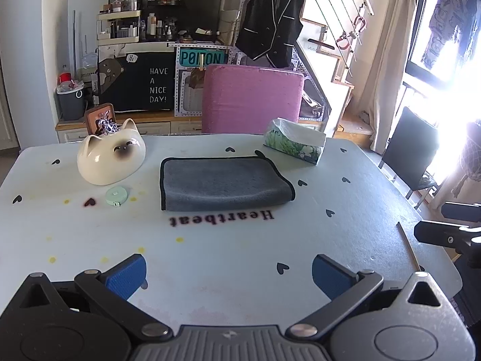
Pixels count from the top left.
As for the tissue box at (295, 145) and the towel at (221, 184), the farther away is the tissue box.
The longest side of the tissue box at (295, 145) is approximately 17.7cm.
